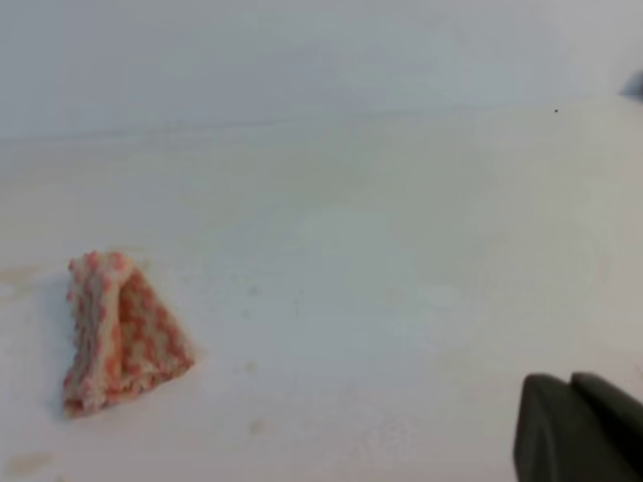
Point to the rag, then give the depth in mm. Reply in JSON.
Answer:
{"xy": [121, 333], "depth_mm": 347}

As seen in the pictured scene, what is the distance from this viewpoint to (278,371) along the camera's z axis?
0.34 meters

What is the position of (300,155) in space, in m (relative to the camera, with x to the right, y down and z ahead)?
(-0.019, -0.075, 0.545)

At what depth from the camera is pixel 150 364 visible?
1.101 feet

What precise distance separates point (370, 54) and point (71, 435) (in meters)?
0.41

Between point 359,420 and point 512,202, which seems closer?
point 359,420

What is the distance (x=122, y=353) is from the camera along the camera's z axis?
337mm

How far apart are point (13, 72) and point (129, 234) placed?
0.720 ft

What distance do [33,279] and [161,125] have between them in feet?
0.74

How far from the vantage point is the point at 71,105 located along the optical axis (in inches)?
22.47

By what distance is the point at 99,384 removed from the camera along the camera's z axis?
12.50 inches

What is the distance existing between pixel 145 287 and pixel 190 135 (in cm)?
22.5

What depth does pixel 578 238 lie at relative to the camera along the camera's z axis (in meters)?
0.45

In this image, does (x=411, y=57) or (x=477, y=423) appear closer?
(x=477, y=423)

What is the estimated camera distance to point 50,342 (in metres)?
0.36

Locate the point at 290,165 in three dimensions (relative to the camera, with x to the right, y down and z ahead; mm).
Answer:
(-27, -65, 531)

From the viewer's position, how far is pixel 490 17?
54.9cm
